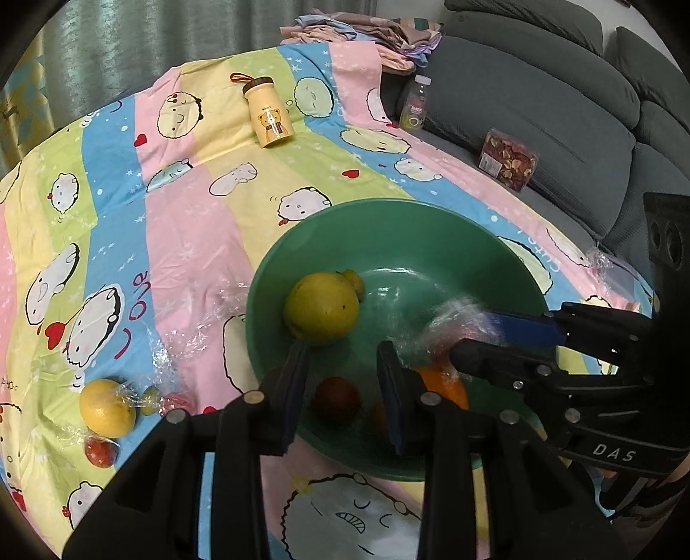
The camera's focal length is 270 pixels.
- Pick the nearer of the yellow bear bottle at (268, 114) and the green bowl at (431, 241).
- The green bowl
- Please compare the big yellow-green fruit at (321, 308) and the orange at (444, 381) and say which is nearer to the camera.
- The orange
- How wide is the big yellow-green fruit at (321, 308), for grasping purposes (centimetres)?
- 5.5 centimetres
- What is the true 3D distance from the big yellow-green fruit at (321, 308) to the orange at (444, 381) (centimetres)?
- 9.2 centimetres
